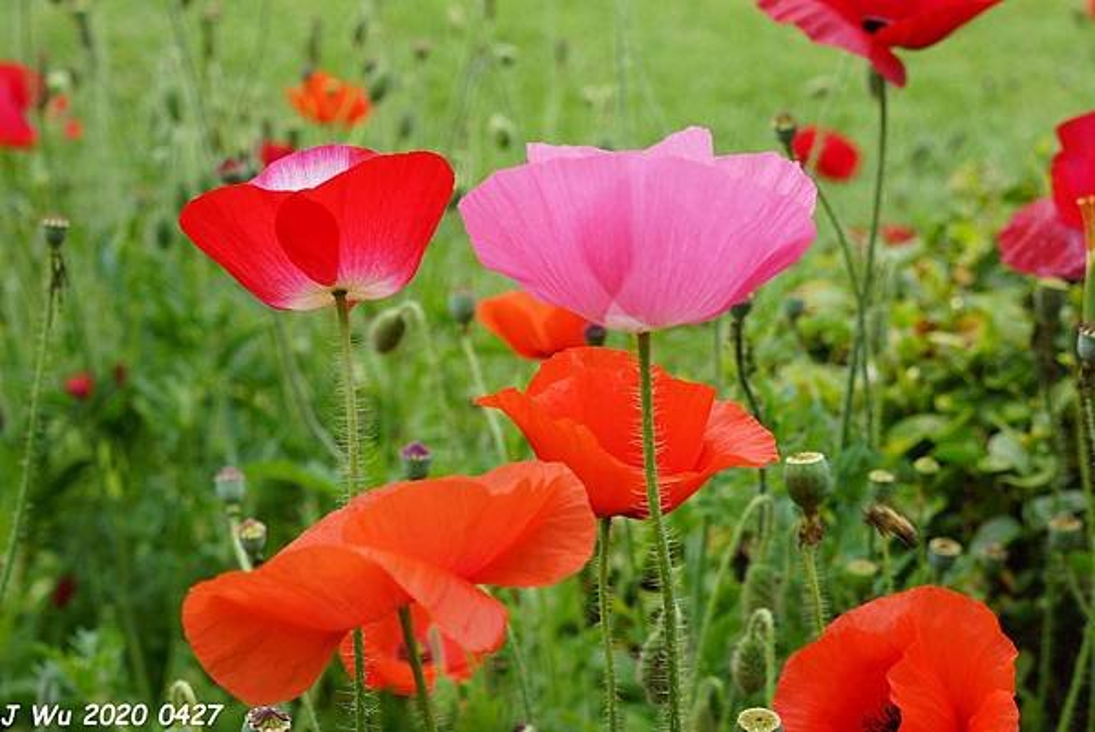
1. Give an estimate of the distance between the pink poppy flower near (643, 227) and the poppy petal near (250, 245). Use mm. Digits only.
87
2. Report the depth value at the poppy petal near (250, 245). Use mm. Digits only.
530
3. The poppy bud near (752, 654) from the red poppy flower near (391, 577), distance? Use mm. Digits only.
159
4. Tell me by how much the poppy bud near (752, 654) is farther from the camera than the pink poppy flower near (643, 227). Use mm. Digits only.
104
